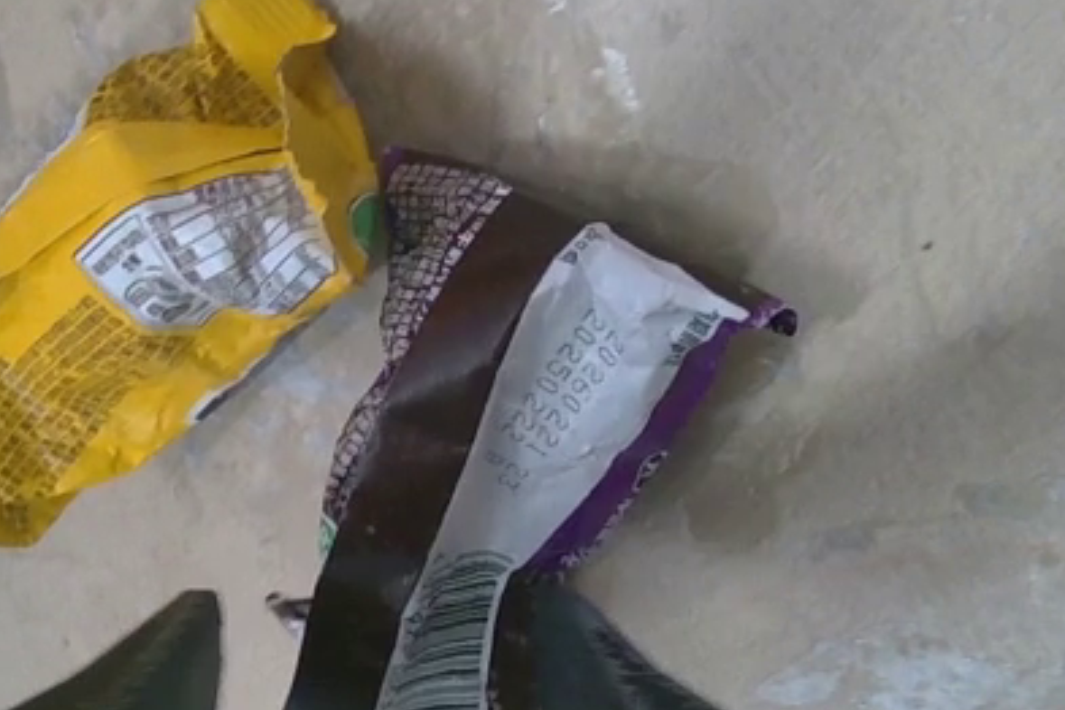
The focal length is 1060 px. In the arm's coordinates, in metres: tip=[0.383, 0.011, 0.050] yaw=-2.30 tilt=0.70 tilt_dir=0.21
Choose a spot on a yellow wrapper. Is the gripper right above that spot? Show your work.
Yellow wrapper: at (201, 212)
Where the gripper would land: (378, 609)
Error right in the picture ≈ -0.027 m
Error up in the picture ≈ 0.052 m
Picture right, in the arm's axes = (cos(yaw), sin(yaw)) = (cos(-2.30), sin(-2.30)) = (-0.666, -0.746)
Picture up, in the arm's axes = (-sin(yaw), cos(yaw)) = (0.746, -0.666)
Move = error right × picture right + error up × picture up = -0.027 × (-0.666, -0.746) + 0.052 × (0.746, -0.666) = (0.057, -0.014) m
New position = tip + move = (0.383, 0.011) + (0.057, -0.014) = (0.440, -0.003) m
Length of the move = √(0.057² + (-0.014)²) = 0.059 m
Lined up (within 0.02 m)? 0.059 ≥ 0.02, so no
